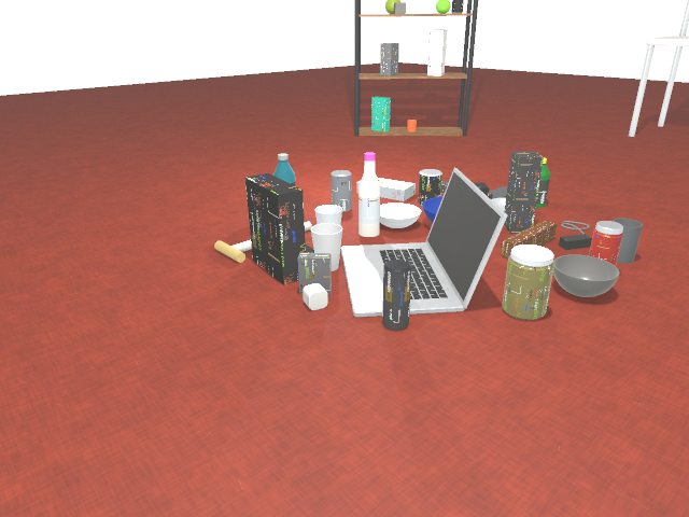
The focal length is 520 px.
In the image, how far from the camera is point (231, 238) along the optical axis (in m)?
1.468

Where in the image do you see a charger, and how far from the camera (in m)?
[315, 296], 1.087 m

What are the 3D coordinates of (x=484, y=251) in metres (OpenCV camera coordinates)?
(0.283, -0.014, 1.044)

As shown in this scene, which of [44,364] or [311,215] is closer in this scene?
[44,364]

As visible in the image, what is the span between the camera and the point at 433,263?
1.278 metres

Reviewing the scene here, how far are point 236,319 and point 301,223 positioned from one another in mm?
263

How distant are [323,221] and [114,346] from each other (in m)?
0.618

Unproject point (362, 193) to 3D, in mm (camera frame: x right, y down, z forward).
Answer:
(49, -179, 1420)

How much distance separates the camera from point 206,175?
6.795ft

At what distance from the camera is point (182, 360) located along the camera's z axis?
0.945 metres

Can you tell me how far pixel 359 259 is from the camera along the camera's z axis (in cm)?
130.5

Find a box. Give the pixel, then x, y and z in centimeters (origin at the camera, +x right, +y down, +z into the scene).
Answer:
(395, 189), at (17.2, -23.4, 174.4)

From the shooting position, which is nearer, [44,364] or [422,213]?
[44,364]

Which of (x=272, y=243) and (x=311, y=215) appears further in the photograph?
(x=311, y=215)

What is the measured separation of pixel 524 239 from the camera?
131.5 centimetres

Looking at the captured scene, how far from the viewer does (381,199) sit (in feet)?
5.792

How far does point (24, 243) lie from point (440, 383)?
123.0cm

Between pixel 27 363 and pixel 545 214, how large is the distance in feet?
4.647

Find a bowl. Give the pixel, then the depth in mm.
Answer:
(398,212), 1593 mm

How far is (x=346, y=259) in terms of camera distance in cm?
130.6
